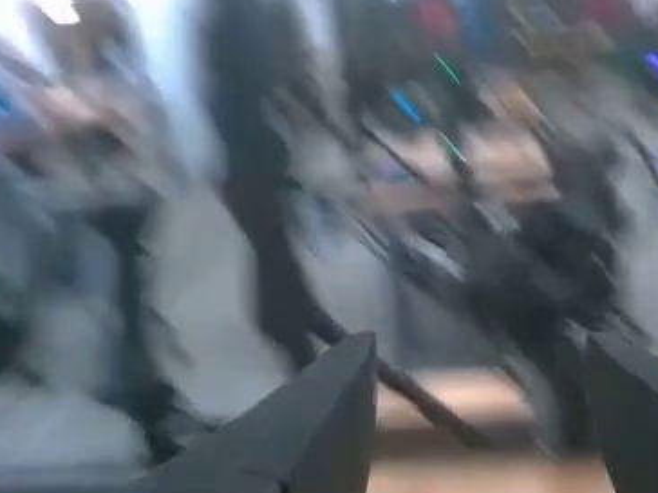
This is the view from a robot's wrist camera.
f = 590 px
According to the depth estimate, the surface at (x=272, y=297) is 0.75 m from the camera.
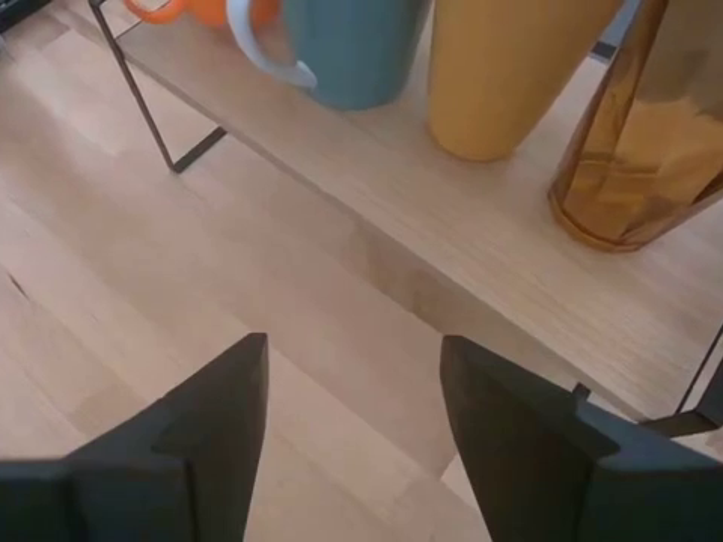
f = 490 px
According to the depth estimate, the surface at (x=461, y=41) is 0.22 m from the camera.
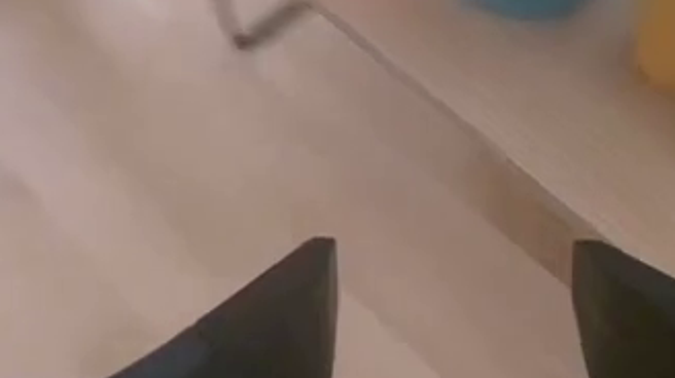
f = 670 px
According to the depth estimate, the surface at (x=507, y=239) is 0.41 m from the camera.
